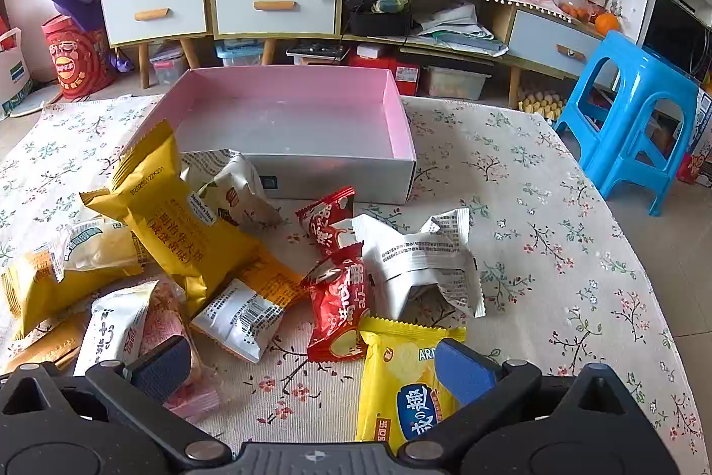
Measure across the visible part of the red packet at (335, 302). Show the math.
Real span ≈ 6.5 cm
Edge pixels: (332, 253), (340, 360)
Span in pixels = √((340 - 332)² + (360 - 253)²) = 107 px
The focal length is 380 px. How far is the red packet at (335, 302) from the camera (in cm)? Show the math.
Distance = focal length × real span / span in pixels = 380 × 6.5 / 107 = 23.1 cm
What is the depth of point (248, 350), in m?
0.218
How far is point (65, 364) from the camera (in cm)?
20.5
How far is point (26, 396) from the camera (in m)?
0.065
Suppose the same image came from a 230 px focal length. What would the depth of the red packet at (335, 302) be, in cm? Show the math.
Distance = focal length × real span / span in pixels = 230 × 6.5 / 107 = 14.0 cm
